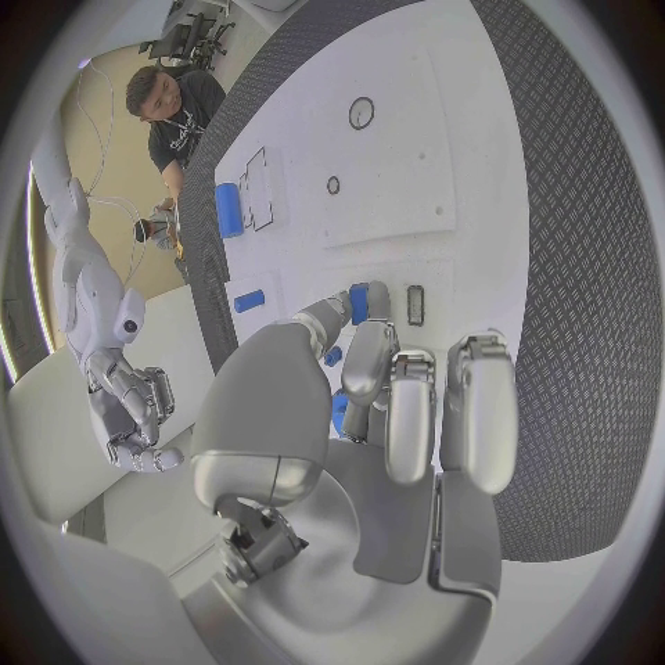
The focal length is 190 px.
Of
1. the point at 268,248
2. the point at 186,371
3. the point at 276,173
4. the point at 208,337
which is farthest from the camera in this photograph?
the point at 186,371

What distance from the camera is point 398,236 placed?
0.118 m

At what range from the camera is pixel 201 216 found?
1.041 feet

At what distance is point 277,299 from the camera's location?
20.8 centimetres

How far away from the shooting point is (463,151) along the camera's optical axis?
0.076 metres

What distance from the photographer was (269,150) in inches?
5.79

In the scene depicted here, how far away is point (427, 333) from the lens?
123mm

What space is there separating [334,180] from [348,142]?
1.07 inches

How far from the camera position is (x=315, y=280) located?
0.173m

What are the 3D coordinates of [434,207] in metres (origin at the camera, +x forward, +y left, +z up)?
(0.096, -0.062, 0.062)

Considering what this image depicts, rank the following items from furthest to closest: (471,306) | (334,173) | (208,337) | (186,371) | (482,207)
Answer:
(186,371), (208,337), (334,173), (471,306), (482,207)

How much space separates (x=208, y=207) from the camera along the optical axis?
0.942ft

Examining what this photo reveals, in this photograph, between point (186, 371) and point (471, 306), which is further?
point (186, 371)

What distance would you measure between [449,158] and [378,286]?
0.083 m

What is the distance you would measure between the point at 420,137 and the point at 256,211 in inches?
6.49

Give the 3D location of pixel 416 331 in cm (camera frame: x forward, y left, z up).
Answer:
(12.8, -5.9, 0.1)

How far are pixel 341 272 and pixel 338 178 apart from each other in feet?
0.202

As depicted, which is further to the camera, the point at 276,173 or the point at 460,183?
the point at 276,173

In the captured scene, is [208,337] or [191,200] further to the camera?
[208,337]

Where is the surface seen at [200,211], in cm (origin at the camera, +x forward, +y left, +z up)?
(31.5, 29.3, 21.3)

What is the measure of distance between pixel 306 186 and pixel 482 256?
0.146 metres

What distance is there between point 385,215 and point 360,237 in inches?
0.92

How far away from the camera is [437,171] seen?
0.289 feet
